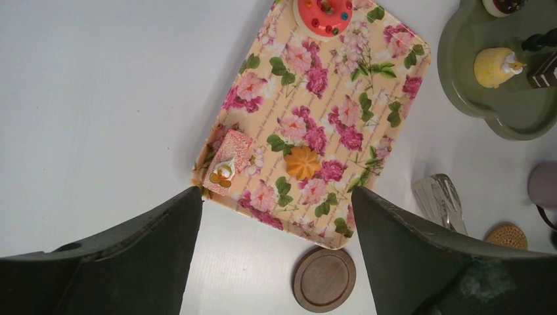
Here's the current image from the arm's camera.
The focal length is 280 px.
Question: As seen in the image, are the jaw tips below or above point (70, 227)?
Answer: above

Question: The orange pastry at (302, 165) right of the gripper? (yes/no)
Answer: yes

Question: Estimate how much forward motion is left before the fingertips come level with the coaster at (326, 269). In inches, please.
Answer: 1.5 in

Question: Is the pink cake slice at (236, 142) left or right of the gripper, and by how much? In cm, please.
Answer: 4.2 cm left

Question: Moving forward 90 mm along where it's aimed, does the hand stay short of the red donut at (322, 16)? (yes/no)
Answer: yes

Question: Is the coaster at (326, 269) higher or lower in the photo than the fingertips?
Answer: lower

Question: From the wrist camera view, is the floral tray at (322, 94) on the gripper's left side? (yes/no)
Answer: no

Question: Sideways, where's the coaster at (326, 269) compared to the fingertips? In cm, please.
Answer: 6.1 cm right

